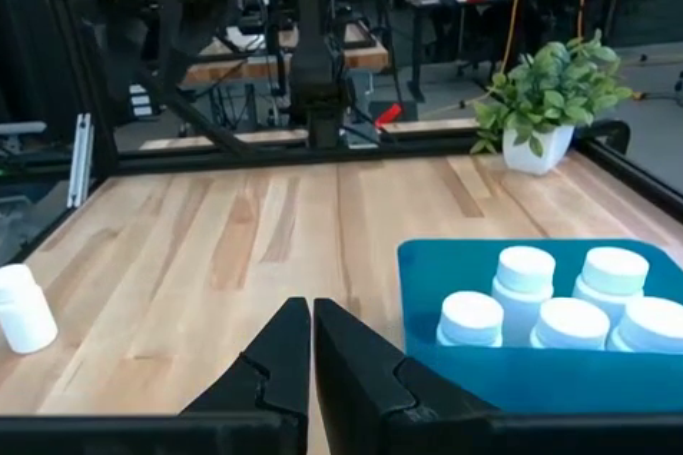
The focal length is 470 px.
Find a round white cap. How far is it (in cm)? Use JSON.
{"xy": [616, 268], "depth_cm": 31.5}
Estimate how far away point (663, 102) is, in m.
3.327
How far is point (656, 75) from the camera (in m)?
3.520
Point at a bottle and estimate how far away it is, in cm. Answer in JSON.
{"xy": [17, 302], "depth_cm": 38.3}
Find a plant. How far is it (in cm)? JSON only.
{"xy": [559, 87], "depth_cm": 56.3}
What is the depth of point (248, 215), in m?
0.607
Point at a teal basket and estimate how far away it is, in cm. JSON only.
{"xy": [530, 381], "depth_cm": 27.6}
